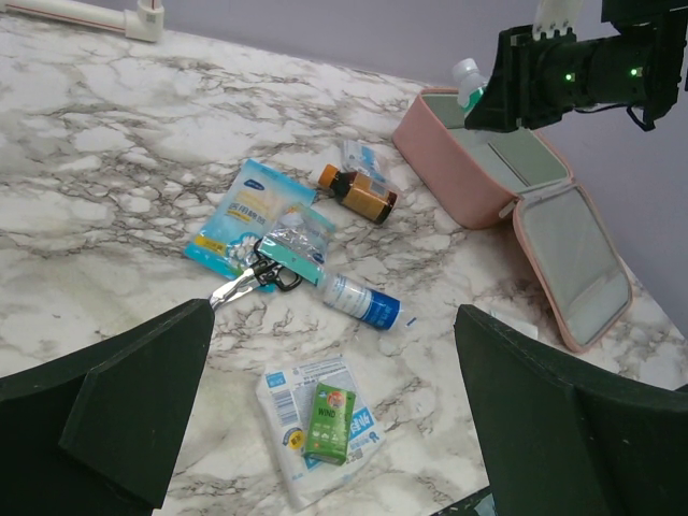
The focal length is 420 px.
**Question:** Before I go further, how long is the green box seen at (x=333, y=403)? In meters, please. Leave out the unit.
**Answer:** 0.06

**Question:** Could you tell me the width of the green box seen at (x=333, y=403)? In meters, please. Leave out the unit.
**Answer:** 0.03

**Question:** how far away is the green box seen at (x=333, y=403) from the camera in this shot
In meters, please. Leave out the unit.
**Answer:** 0.35

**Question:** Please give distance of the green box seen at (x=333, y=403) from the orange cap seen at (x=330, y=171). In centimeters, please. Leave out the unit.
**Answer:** 29

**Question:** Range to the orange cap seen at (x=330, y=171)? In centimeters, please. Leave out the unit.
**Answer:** 53

